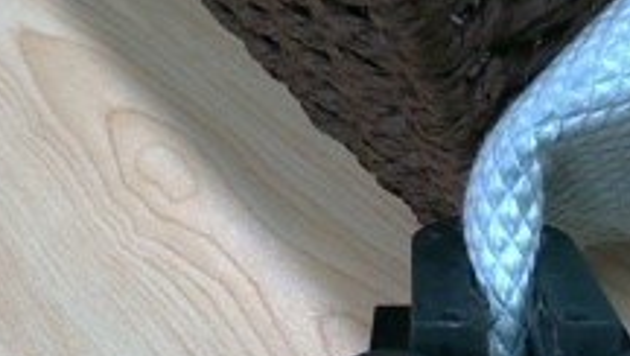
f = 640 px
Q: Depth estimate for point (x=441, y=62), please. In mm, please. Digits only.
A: 96
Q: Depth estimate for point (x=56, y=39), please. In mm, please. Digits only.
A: 232
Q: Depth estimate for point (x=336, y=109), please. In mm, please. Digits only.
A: 151
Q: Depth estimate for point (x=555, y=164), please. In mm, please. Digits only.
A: 86
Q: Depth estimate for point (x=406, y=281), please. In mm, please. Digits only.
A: 149
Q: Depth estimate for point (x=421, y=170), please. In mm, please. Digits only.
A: 115
